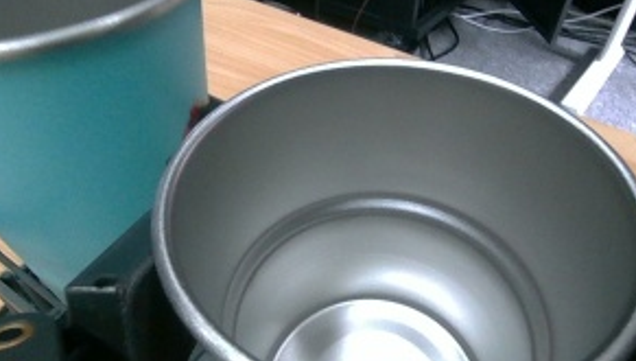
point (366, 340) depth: 11.9 centimetres.
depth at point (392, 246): 12.1 centimetres.
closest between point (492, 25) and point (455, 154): Point (455, 154).
